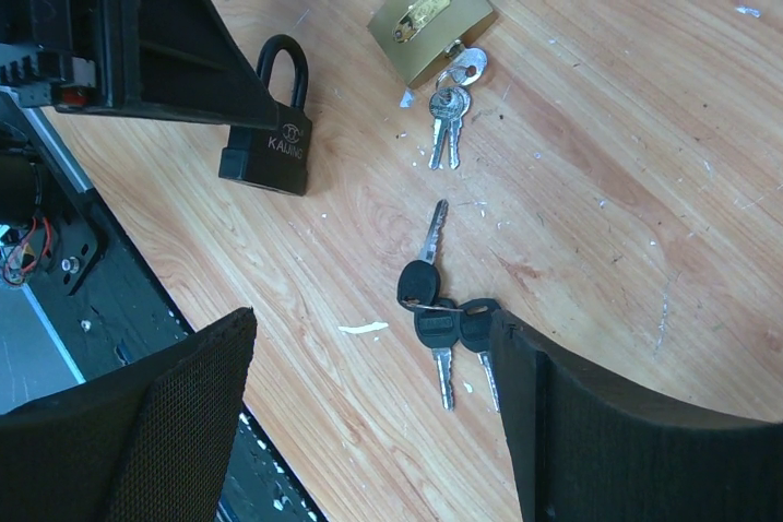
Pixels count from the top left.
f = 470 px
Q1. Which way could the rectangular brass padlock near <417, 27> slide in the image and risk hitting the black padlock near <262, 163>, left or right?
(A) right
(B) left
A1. B

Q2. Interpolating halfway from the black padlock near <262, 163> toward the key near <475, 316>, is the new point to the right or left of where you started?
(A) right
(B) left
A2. A

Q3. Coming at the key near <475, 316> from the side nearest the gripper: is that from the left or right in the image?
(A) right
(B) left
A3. B

